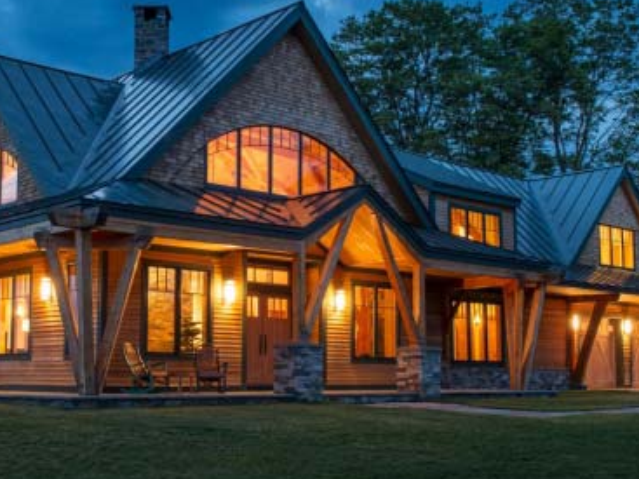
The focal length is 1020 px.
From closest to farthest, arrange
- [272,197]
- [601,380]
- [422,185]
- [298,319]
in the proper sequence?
[298,319]
[272,197]
[422,185]
[601,380]

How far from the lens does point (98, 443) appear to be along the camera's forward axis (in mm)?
10498

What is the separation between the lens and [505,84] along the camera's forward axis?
135 ft

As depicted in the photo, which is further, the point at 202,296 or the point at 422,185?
the point at 422,185

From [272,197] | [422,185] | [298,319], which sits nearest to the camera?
[298,319]

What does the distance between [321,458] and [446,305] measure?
1579 centimetres

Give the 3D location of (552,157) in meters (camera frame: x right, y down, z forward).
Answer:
(9.88, -3.48, 44.07)

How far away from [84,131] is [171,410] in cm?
910

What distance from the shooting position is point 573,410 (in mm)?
17501

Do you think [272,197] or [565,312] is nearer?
[272,197]

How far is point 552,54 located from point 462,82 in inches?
173

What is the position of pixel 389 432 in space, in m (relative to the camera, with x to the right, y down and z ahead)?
(0.83, 2.30, 12.30)

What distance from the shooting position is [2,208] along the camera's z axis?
68.4 feet

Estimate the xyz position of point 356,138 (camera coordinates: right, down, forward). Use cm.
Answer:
(83, -230, 2328)

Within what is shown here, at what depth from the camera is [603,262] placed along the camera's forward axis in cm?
3096

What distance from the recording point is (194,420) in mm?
12724

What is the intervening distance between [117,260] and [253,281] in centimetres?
324

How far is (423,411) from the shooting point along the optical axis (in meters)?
15.7

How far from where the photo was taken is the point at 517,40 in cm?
4359

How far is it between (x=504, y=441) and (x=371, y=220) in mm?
8120

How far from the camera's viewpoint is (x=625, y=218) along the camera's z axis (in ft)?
106

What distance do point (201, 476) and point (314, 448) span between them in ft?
7.03
